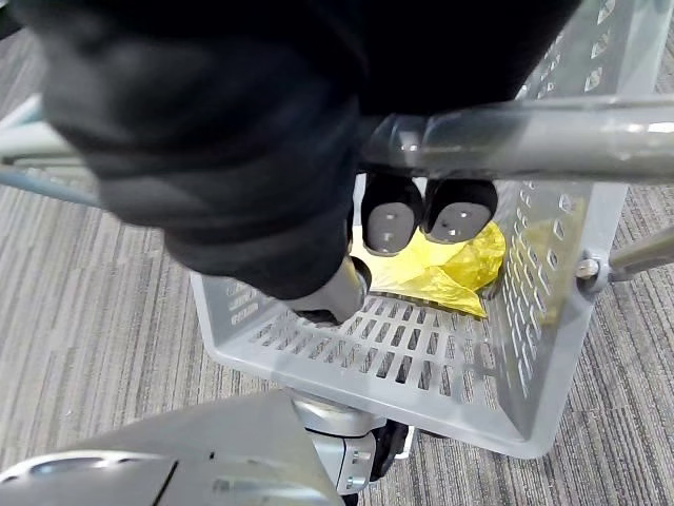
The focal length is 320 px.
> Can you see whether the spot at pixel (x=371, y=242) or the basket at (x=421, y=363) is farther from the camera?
The basket at (x=421, y=363), by depth.
